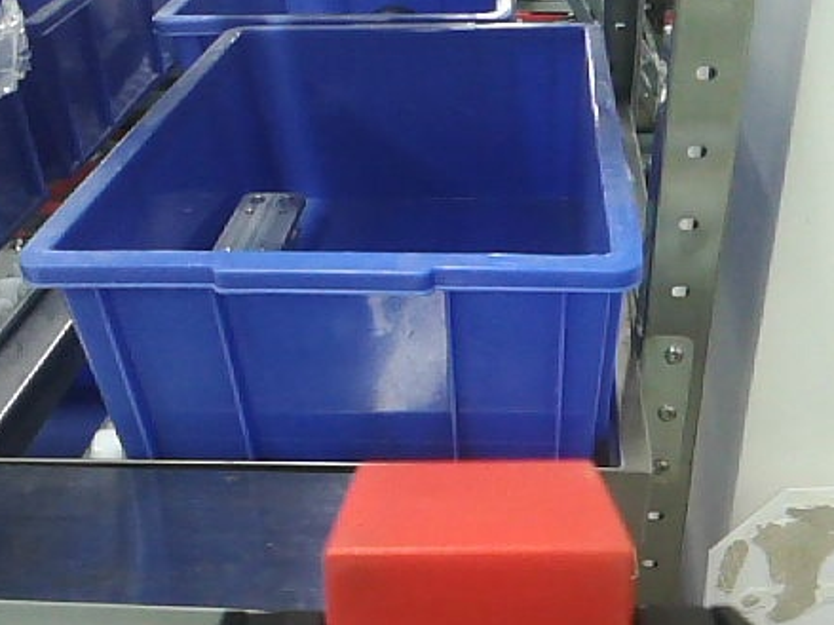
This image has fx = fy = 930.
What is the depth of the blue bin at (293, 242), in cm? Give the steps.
True span ≈ 35.1 cm
Endpoints: (31, 242), (639, 242)
Span in the image = 639 - 31 = 608 px
Distance = focal length × true span / span in the image = 930 × 35.1 / 608 = 53.7 cm
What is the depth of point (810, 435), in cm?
82.3
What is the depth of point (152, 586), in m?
0.493
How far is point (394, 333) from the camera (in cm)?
55.1
